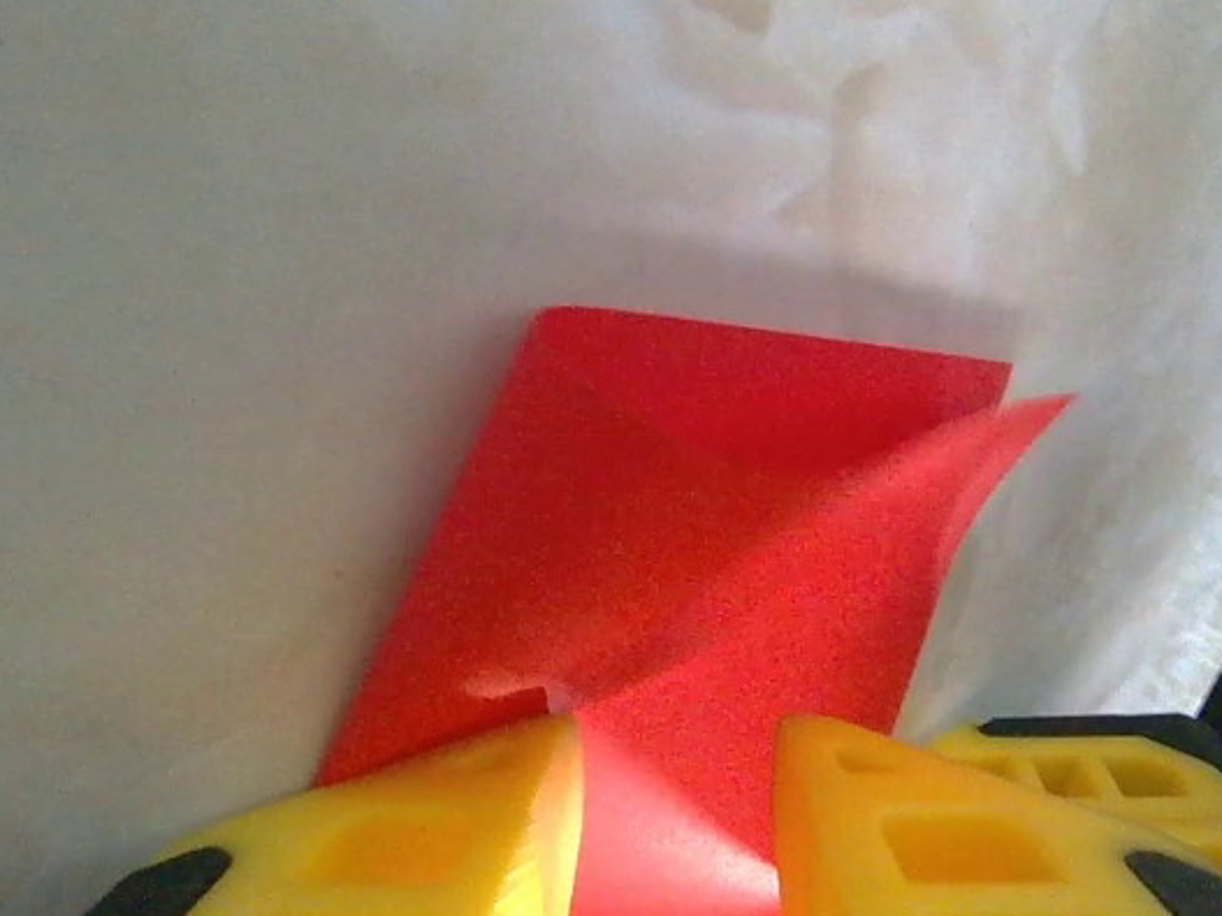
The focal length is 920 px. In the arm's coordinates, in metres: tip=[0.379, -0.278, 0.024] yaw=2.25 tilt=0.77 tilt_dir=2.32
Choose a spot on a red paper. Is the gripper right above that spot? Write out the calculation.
Red paper: at (703, 527)
Going straight down, the gripper lands at: (630, 727)
Error right in the image ≈ 0.010 m
Error up in the image ≈ 0.022 m
Image right, in the arm's axes = (cos(yaw), sin(yaw)) = (cos(2.25), sin(2.25)) = (-0.628, 0.778)
Image up, in the arm's axes = (-sin(yaw), cos(yaw)) = (-0.778, -0.628)
Move = error right * image right + error up * image up = 0.010 * (-0.628, 0.778) + 0.022 * (-0.778, -0.628) = (-0.023, -0.006) m
Goal = tip + move = (0.379, -0.278) + (-0.023, -0.006) = (0.356, -0.284) m
Length of the move = sqrt((-0.023)^2 + (-0.006)^2) = 0.024 m
Lined up (within 0.02 m)? 0.024 >= 0.02, so no
